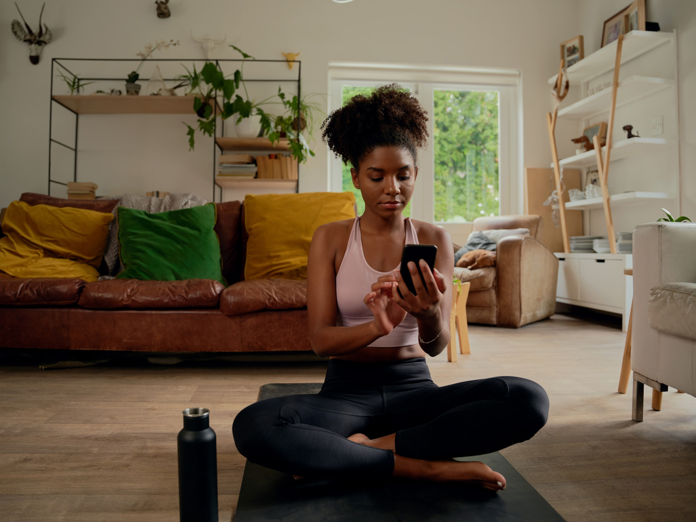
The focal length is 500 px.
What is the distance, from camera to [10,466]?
4.01ft

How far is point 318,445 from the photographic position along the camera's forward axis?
0.95m

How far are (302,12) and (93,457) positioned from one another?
13.6 ft

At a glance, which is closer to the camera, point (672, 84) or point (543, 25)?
point (672, 84)

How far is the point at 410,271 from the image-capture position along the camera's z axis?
90cm

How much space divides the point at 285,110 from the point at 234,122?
0.45 meters

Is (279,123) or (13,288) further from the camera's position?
(279,123)

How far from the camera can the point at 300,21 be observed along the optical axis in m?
4.43

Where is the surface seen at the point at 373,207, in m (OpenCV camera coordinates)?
(0.06, -0.12, 1.17)

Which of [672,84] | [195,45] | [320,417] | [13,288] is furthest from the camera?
[195,45]

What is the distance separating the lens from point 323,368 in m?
2.34

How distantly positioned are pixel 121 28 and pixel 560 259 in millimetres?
4228

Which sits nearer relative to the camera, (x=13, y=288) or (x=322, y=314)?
(x=322, y=314)

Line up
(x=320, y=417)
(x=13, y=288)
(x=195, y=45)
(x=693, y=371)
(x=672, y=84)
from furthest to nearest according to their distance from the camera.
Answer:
(x=195, y=45), (x=672, y=84), (x=13, y=288), (x=693, y=371), (x=320, y=417)

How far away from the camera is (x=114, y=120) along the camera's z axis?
14.2 ft

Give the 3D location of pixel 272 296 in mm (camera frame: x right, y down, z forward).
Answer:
(-332, 157, 2181)

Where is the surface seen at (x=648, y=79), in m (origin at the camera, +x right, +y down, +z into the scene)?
(2.09, -1.27, 3.57)

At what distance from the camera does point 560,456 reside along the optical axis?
1.34 metres

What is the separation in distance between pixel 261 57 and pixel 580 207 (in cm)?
308

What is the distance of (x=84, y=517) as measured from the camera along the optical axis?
995mm

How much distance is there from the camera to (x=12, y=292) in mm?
2147

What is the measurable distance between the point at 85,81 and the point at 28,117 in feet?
1.90

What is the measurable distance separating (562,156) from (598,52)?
100 cm
